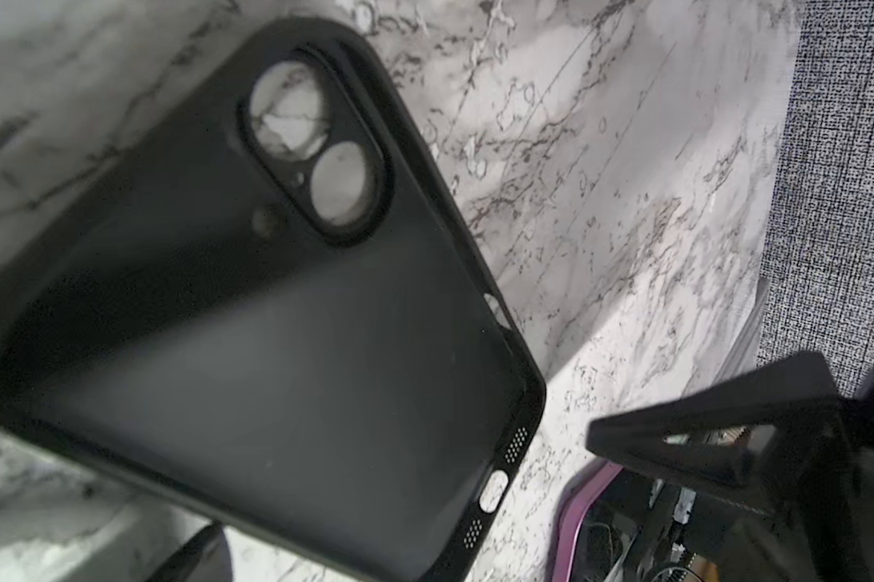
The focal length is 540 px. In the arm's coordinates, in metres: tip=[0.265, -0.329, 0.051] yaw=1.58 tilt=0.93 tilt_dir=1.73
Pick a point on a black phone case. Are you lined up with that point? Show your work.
Black phone case: at (294, 370)
Spot straight below the gripper: (315, 455)
Gap right in the image ≈ -0.003 m
Gap up in the image ≈ 0.021 m
Image right, in the arm's axes = (cos(yaw), sin(yaw)) = (cos(1.58), sin(1.58)) = (-0.009, 1.000)
Image up, in the arm's axes = (-sin(yaw), cos(yaw)) = (-1.000, -0.009)
Move = gap right × image right + gap up × image up = -0.003 × (-0.009, 1.000) + 0.021 × (-1.000, -0.009) = (-0.021, -0.003) m
New position = tip + move = (0.265, -0.329) + (-0.021, -0.003) = (0.244, -0.332) m
Length of the move = √((-0.021)² + (-0.003)²) = 0.021 m
Lined up (within 0.02 m)? 0.021 ≥ 0.02, so no
